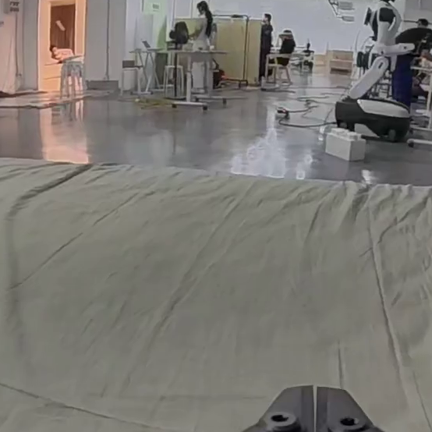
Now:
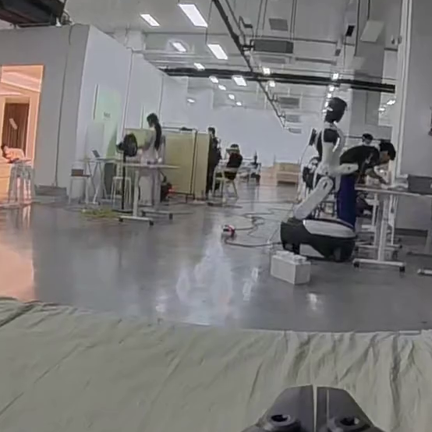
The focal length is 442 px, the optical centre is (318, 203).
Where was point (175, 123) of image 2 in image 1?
[226, 11]
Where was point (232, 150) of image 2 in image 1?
[285, 35]
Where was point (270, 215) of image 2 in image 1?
[324, 99]
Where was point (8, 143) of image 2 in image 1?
[56, 44]
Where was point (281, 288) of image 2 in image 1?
[336, 165]
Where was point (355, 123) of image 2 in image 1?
[411, 8]
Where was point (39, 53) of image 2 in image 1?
out of view
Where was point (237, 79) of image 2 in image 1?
out of view
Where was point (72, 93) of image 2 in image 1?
out of view
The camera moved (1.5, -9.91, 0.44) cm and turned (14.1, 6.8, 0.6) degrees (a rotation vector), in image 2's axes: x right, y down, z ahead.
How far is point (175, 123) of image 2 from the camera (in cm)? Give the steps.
Match in image 1: (226, 11)
Lens distortion: too large to triangulate
Depth ≈ 723.8 cm
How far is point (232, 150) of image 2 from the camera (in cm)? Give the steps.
Match in image 1: (285, 35)
Lens distortion: too large to triangulate
Depth ≈ 705.8 cm
